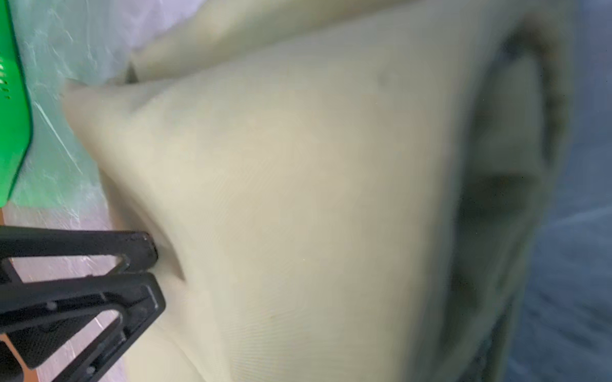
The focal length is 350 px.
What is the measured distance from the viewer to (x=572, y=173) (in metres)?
0.069

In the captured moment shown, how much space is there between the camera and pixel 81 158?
243 millimetres

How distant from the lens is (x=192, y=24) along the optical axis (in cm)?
13.0

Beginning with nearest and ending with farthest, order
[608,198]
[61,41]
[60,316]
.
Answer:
[608,198], [60,316], [61,41]

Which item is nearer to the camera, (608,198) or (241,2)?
(608,198)

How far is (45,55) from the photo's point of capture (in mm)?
277

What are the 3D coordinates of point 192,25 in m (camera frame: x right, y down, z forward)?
(-0.043, -0.057, 0.130)

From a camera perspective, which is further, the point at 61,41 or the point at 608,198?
the point at 61,41

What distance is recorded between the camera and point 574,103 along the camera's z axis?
0.223 ft

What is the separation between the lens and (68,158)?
26.5 cm

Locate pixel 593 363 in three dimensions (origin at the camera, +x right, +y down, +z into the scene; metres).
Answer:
(0.053, 0.030, 0.068)

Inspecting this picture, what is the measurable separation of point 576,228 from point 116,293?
122 millimetres

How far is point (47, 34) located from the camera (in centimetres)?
26.4

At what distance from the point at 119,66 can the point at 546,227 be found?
0.199 meters

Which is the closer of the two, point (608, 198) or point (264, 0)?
point (608, 198)

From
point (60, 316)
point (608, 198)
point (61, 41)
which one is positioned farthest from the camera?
point (61, 41)

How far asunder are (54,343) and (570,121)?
19.5cm

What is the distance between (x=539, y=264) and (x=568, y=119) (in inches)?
1.00

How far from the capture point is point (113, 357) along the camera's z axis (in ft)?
0.351

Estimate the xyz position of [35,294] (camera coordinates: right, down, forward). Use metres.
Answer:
(-0.080, 0.029, 0.091)

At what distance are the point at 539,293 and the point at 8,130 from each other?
42.1cm

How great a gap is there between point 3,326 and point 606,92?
0.479 ft

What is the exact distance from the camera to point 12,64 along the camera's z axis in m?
0.322
